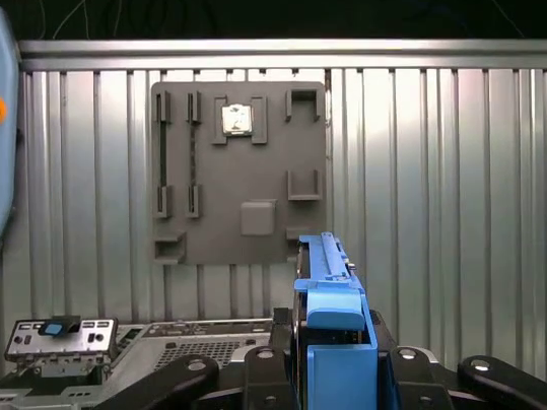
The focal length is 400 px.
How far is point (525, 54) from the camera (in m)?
0.506
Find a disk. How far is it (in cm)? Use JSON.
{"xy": [330, 299], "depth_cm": 12.7}
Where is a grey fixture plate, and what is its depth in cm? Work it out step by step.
Pixel: (238, 172)
Edge pixels: (238, 81), (238, 265)
Apparent size = 265 - 81 = 184 px
True size: about 22.0 cm
Distance from the camera = focal length * true size / apparent size = 400 * 22.0 / 184 = 47.8 cm
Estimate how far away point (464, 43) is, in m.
0.500
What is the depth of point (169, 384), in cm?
9.3
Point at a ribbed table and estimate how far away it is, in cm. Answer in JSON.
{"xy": [487, 208], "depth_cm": 50.6}
